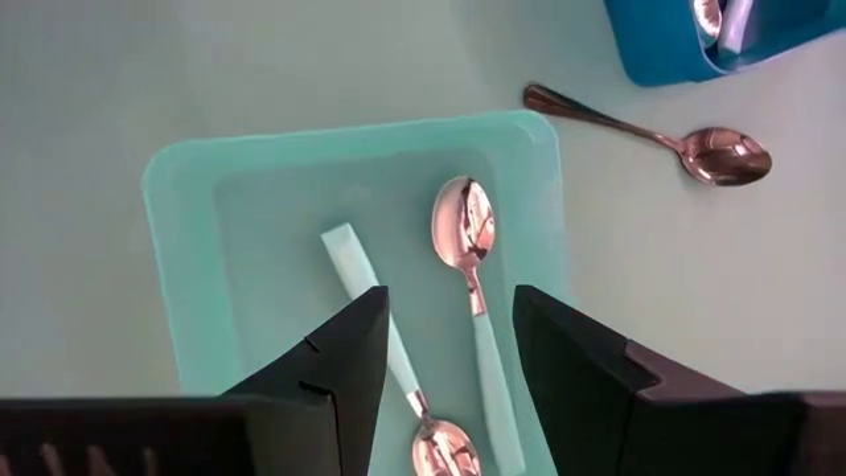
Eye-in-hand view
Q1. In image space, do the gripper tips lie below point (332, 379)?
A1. nope

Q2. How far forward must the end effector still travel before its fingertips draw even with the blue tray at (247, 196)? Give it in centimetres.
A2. 14 cm

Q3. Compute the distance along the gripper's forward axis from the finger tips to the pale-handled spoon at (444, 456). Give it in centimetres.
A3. 10 cm

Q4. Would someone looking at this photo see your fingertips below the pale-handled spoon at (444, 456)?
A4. nope

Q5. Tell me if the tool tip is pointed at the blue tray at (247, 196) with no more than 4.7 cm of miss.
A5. nope

